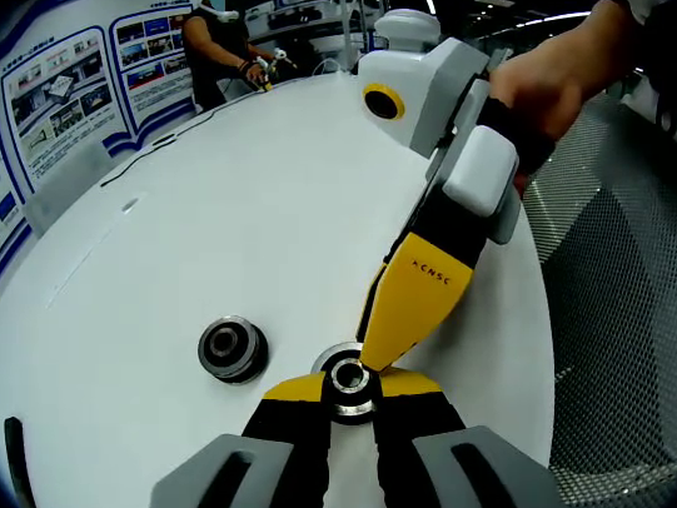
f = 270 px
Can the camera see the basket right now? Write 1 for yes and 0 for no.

0

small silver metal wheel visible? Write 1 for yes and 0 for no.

1

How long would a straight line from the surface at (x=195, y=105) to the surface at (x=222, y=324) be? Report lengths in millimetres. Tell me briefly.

Roughly 2680 millimetres in a straight line.

